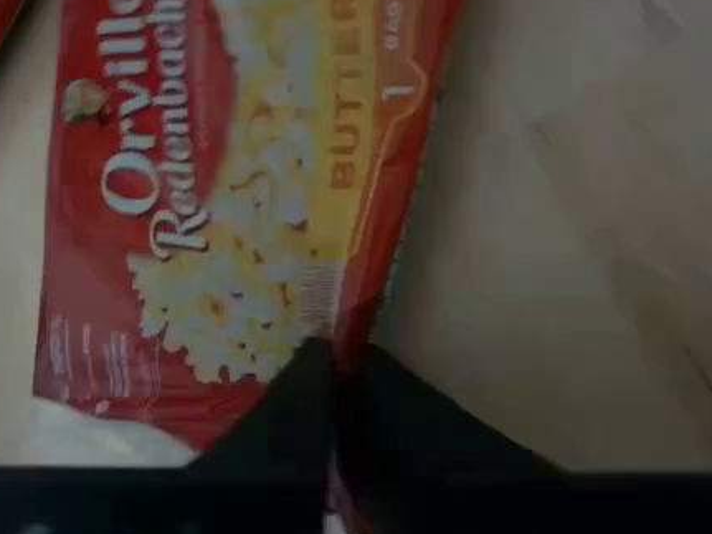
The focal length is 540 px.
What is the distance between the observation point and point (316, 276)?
11.1 cm

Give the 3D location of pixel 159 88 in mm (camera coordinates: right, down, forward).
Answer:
(-46, -42, 122)

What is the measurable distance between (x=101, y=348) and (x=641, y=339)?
0.381 feet

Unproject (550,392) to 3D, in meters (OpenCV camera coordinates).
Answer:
(0.034, 0.022, 0.099)

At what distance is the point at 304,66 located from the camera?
0.112 m

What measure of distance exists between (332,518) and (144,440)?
53 millimetres

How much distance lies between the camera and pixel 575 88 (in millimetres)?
101

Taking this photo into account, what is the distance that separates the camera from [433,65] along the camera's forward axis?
0.338ft

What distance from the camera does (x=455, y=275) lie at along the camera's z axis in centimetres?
10.7

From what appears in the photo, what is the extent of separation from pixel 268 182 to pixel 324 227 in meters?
0.016

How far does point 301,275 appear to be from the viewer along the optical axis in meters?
0.112

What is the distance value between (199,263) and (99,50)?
0.060 meters

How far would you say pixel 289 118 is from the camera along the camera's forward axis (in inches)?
4.45

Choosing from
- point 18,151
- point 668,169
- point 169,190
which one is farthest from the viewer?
point 18,151

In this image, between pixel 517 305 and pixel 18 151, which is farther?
pixel 18 151

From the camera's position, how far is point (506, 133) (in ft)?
0.346

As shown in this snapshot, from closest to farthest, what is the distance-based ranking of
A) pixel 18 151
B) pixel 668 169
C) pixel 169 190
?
pixel 668 169 < pixel 169 190 < pixel 18 151

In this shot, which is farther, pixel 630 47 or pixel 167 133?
pixel 167 133

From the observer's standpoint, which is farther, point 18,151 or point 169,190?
point 18,151

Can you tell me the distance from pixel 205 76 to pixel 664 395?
109 mm

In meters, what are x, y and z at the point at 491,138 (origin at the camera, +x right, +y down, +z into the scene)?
(0.026, -0.025, 0.107)

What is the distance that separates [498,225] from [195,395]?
0.246 ft

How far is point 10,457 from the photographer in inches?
6.22
